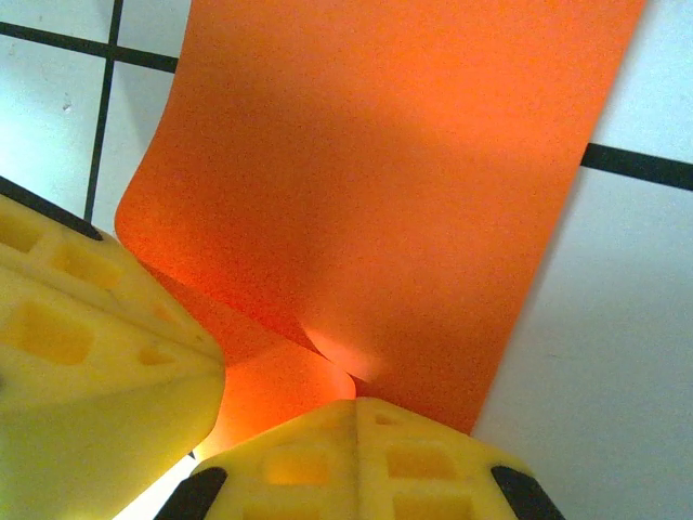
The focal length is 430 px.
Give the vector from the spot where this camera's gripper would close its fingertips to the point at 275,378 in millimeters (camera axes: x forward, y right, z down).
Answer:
(11, -19, -7)

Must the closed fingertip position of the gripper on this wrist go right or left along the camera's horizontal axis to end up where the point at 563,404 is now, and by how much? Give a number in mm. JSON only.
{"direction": "right", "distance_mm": 37}

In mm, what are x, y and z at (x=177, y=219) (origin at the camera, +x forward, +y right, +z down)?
(115, -46, -12)

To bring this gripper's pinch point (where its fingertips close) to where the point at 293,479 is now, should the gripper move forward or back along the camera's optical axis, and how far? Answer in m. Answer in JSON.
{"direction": "back", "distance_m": 0.020}

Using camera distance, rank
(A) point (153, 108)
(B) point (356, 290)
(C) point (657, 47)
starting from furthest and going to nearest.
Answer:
(A) point (153, 108) → (B) point (356, 290) → (C) point (657, 47)

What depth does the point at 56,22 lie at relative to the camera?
5.22 inches

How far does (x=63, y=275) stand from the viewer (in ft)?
0.220

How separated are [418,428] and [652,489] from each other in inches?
1.59

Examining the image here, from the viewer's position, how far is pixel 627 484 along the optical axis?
0.073 metres

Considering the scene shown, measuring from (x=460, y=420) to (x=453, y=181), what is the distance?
4.7cm

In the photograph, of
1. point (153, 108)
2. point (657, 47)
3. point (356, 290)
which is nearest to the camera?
point (657, 47)

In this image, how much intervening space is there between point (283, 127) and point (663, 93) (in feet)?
0.236

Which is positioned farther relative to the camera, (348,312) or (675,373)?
(348,312)

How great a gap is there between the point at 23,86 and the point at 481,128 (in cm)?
15.3

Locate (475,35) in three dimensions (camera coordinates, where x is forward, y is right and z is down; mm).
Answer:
(78, 24, -42)

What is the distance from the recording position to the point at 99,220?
5.17 inches

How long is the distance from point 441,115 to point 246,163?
0.157 ft

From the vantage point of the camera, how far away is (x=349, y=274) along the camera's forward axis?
0.308 feet

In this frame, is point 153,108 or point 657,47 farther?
point 153,108

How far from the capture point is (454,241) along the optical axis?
0.083 m

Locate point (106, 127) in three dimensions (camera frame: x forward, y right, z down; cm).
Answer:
(12.6, -7.1, -4.1)

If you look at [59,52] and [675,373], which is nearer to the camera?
[675,373]

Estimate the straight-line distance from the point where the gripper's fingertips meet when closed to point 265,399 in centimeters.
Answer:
2.5

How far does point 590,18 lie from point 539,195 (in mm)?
29

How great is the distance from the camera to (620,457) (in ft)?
0.241

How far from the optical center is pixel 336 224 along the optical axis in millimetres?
94

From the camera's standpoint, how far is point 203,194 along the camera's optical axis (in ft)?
0.363
